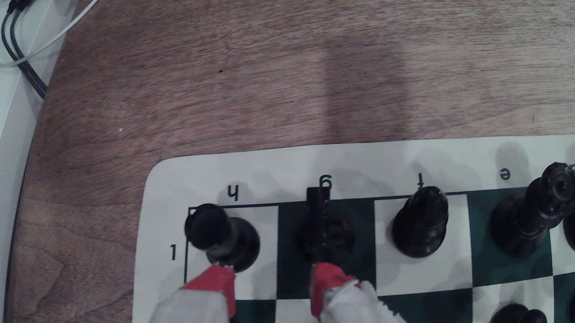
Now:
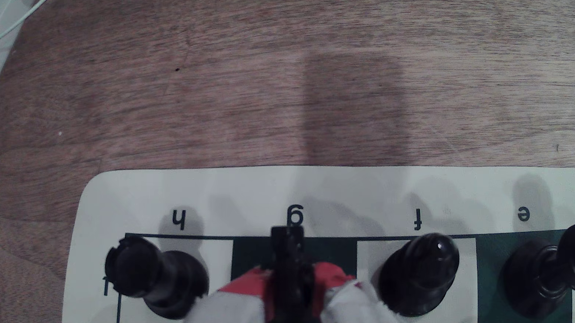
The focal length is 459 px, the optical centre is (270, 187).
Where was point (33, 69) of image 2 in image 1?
[85, 75]
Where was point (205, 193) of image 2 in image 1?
[253, 170]
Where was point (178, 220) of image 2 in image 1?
[232, 193]
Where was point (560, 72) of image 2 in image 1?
[536, 56]
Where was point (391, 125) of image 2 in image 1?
[397, 108]
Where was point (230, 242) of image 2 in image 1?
[275, 208]
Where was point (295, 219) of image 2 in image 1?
[325, 186]
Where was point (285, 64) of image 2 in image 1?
[309, 63]
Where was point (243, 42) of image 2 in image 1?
[272, 47]
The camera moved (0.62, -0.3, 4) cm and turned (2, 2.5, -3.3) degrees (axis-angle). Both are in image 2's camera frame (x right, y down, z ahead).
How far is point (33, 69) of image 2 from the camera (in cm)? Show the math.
Same point in image 1: (85, 75)
Lens distortion: too large to triangulate
Estimated depth ≈ 19.1 cm
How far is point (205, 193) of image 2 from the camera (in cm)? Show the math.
Same point in image 1: (253, 170)
Lens distortion: small
With the camera's turn undone = (253, 170) rotated by (-2, -2.5, 3.3) degrees = (233, 184)
Disparity in x = 233 - 205 = 28 px
Pixels from centre = 233 - 270 = -37 px
Depth = (focal length × move right - pixels from centre × move ahead) / disparity = (459 × 0.62 - (-37) × 4) / 28 = (284.58 - (-148)) / 28 = 432.58 / 28 = 15.4 cm
